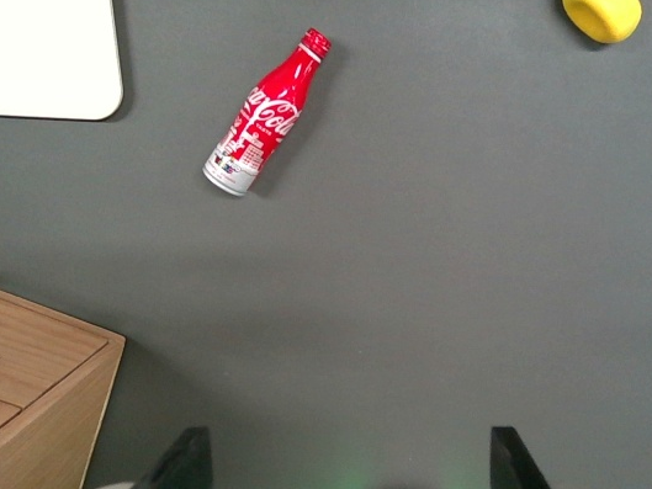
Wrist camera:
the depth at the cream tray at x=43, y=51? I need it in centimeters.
49.8cm
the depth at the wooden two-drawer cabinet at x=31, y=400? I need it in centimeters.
44.6cm
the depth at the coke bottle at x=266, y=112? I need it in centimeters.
47.4cm
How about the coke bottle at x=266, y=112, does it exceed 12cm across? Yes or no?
No
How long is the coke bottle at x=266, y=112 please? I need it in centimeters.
18.6cm
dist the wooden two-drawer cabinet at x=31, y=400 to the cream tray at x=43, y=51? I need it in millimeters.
361mm
